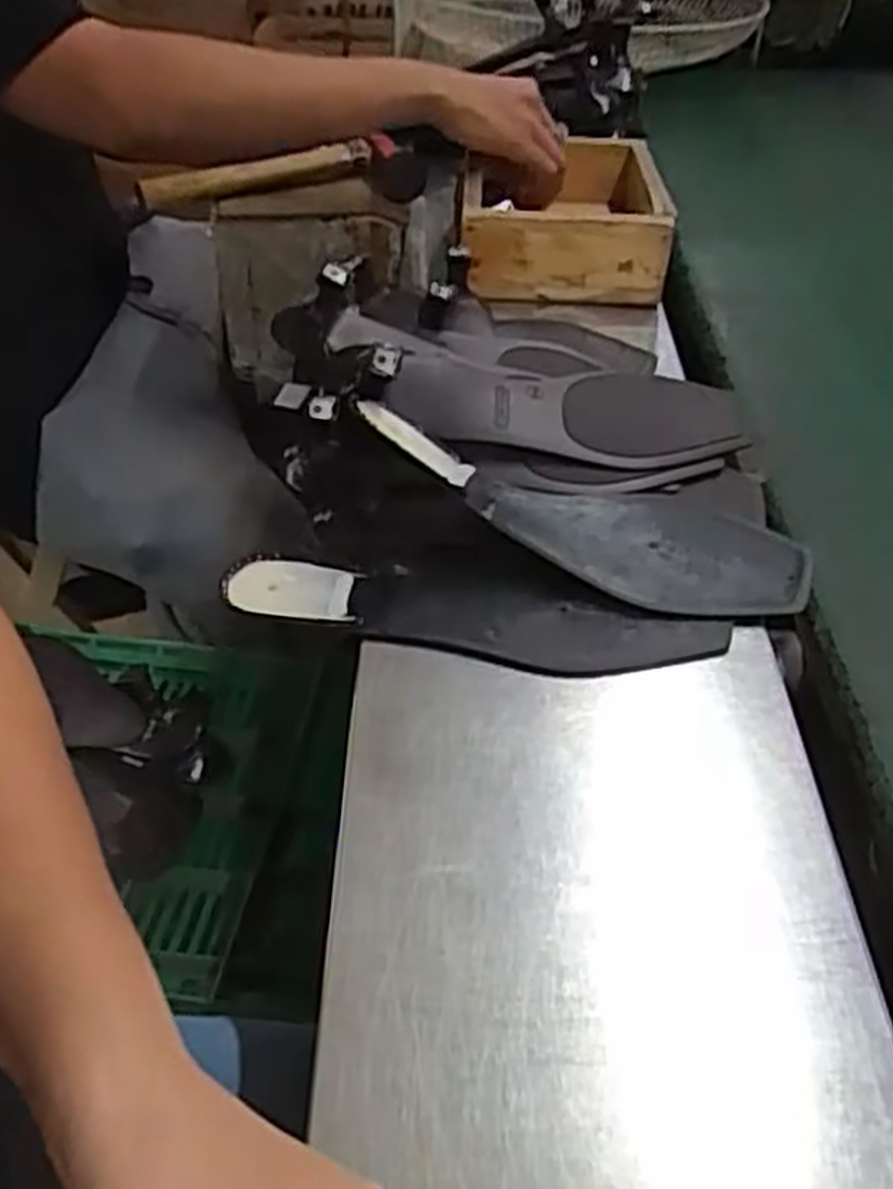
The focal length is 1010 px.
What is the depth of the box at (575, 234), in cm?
78.1
